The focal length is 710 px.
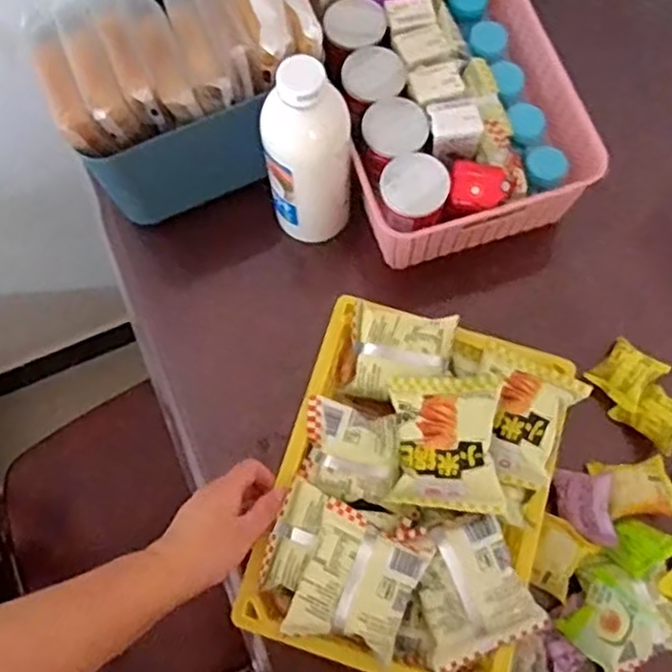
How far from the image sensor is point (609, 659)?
0.604 m

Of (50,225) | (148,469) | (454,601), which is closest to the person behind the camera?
(454,601)

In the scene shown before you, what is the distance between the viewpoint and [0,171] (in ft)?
3.543

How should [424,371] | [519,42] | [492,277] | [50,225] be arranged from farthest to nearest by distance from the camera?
[50,225], [492,277], [519,42], [424,371]

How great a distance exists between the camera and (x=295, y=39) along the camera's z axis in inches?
25.28

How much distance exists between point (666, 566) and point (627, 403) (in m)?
0.152

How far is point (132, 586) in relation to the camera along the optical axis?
0.507 m

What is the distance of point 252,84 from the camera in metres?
0.657

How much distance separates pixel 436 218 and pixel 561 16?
41.6cm

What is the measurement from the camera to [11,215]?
1.160 meters

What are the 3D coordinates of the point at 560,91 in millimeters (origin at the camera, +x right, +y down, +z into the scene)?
(230, -250, 729)

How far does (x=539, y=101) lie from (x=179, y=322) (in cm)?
45.4

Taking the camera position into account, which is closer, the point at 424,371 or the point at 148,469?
the point at 424,371

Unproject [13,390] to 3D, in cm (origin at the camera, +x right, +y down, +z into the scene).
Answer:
(-66.9, 11.3, 148.6)

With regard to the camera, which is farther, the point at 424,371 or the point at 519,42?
the point at 519,42

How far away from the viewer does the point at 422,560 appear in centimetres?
56.6

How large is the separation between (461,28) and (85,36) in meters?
0.391

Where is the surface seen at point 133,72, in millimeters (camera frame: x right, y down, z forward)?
(-182, -237, 640)

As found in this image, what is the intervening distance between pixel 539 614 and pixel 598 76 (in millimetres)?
680

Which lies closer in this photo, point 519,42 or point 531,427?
point 531,427

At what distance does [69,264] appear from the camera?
128.8 centimetres

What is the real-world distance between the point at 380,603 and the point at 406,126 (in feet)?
1.423

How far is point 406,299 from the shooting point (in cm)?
84.6
